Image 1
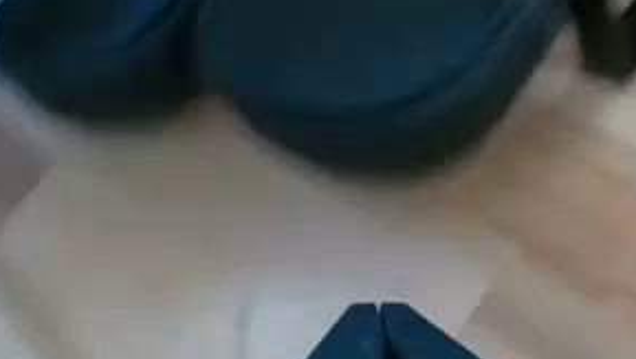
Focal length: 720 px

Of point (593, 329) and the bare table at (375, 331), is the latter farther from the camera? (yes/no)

No

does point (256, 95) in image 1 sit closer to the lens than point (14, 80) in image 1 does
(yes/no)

Yes

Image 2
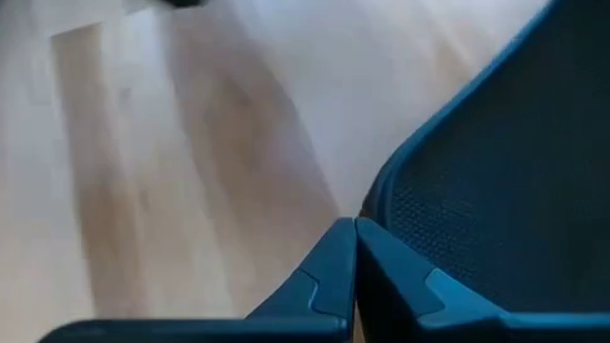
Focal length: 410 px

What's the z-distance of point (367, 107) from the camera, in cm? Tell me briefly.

From the lens, point (367, 107) is about 15.9 centimeters away.

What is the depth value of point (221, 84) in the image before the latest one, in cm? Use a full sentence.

Point (221, 84) in the image before the latest one has a depth from the camera of 16.7 centimeters.

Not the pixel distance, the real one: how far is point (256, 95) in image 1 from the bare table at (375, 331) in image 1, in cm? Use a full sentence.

Between point (256, 95) in image 1 and the bare table at (375, 331) in image 1, the distance is 8.0 centimeters.

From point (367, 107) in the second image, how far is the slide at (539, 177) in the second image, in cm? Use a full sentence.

Measured point to point, point (367, 107) in the second image and the slide at (539, 177) in the second image are 6.9 centimeters apart.

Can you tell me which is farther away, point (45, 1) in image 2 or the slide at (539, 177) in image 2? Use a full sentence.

Of point (45, 1) in image 2 and the slide at (539, 177) in image 2, the one with the larger depth is point (45, 1) in image 2.

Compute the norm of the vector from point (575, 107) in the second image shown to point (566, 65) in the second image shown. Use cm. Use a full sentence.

Point (575, 107) in the second image shown and point (566, 65) in the second image shown are 1.9 centimeters apart.

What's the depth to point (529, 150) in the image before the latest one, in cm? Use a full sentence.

In camera coordinates, point (529, 150) in the image before the latest one has a depth of 15.5 centimeters.

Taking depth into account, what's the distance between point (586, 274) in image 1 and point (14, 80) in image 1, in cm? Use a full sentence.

Point (14, 80) in image 1 lies at a distance from point (586, 274) in image 1 of about 17.1 centimeters.

